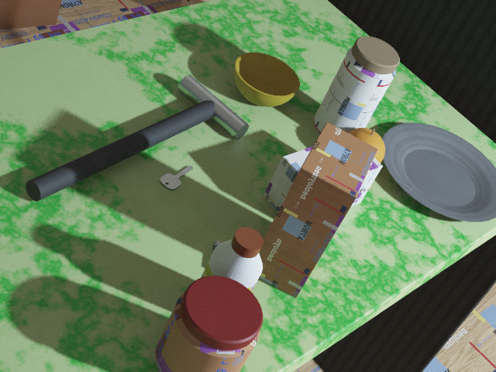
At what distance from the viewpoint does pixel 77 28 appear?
250.6 centimetres

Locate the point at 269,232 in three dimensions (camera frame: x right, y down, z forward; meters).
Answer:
(0.023, 0.052, 0.982)

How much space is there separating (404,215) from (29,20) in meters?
1.535

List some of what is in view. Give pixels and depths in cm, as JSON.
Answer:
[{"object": "jar", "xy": [210, 328], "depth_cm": 82.6}, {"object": "hammer", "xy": [142, 139], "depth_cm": 109.0}]

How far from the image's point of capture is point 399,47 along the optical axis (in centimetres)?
154.7

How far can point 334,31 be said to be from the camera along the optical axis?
1.477 meters

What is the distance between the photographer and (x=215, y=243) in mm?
1026

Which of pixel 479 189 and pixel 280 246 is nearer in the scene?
pixel 280 246

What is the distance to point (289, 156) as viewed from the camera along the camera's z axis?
1.088m

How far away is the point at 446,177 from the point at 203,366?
1.902 feet

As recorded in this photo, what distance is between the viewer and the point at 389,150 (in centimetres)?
126.5

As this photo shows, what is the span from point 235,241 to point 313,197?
0.101 meters

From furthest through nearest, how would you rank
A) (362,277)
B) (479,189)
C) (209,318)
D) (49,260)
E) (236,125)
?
(479,189), (236,125), (362,277), (49,260), (209,318)

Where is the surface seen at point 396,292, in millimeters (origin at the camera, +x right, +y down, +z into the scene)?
(181, 130, 1086)

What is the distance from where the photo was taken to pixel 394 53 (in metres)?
1.195

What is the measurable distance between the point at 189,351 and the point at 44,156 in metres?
0.338

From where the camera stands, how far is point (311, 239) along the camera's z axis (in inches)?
38.00

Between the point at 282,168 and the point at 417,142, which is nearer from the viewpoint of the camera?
the point at 282,168
